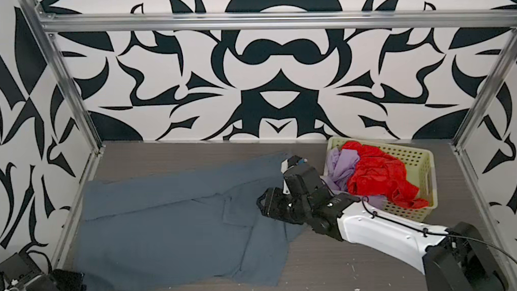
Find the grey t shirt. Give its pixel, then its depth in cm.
(206, 219), 105.1 cm
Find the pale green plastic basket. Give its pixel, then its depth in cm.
(419, 164), 114.0 cm
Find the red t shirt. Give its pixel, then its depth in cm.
(376, 173), 100.3 cm
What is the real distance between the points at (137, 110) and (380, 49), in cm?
73.3
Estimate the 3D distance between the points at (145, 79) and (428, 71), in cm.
80.8
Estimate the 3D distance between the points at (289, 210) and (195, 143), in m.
0.552
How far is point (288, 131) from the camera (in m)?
1.248
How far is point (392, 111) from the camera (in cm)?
120.0
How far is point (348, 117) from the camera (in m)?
1.218
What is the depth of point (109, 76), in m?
1.098
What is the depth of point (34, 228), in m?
0.967
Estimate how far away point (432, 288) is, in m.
0.526
